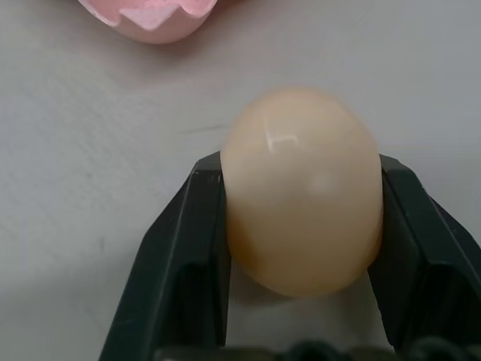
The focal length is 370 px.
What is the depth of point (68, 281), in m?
0.085
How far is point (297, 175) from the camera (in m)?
0.071
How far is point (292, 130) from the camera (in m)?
0.075
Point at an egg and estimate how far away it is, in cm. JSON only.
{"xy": [301, 159], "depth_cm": 7.2}
